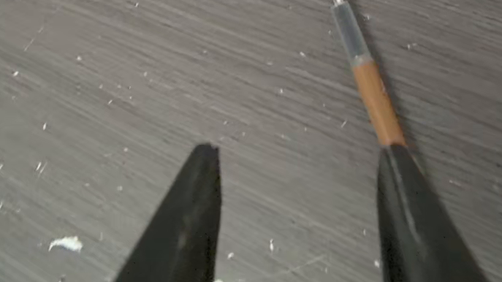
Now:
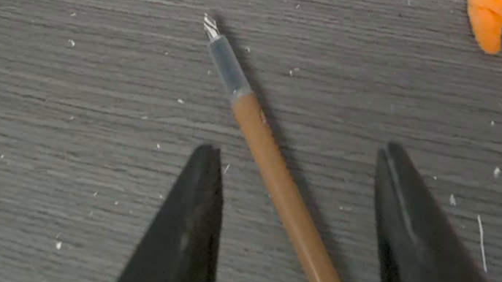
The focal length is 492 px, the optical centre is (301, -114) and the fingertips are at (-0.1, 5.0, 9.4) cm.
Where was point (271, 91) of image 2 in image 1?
[389, 61]
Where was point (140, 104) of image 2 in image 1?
[265, 50]
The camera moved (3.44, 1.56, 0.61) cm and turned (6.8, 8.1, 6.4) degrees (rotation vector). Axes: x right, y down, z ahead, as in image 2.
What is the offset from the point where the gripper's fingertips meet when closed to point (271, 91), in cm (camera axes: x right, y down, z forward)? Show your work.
Match in image 1: (389, 61)
Lens distortion: small
Without the rotation = (389, 61) rotated by (-6.8, -8.1, -6.4) degrees = (344, 118)
Shift in x = 344 - 271 = 73 px
Pixels from centre = 344 - 301 = 43 px
Depth = (focal length * move right - pixels from centre * move ahead) / shift = (492 * 3.44 - 43 * 0.61) / 73 = (1692.48 - 26.23) / 73 = 1666.25 / 73 = 22.8 cm
Right of the camera ~ -1.3 cm
Down from the camera ~ 8.9 cm
From the fingertips = (right, down, depth) - fingertips = (-1.3, 8.9, 22.8) - (-0.1, 5.0, 9.4) = (-1.2, 3.9, 13.4) cm
Would the fingertips close on that exact spot? no
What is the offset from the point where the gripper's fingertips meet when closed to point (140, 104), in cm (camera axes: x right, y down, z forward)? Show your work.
Match in image 1: (265, 50)
Lens distortion: small
Without the rotation = (265, 50) rotated by (-6.8, -8.1, -6.4) degrees = (214, 129)
Shift in x = 214 - 140 = 74 px
Pixels from centre = 214 - 301 = -87 px
Depth = (focal length * move right - pixels from centre * move ahead) / shift = (492 * 3.44 - (-87) * 0.61) / 74 = (1692.48 - (-53.07)) / 74 = 1745.55 / 74 = 23.6 cm
Right of the camera ~ -7.6 cm
Down from the camera ~ 9.8 cm
From the fingertips = (right, down, depth) - fingertips = (-7.6, 9.8, 23.6) - (-0.1, 5.0, 9.4) = (-7.5, 4.8, 14.2) cm
Would the fingertips close on that exact spot? no
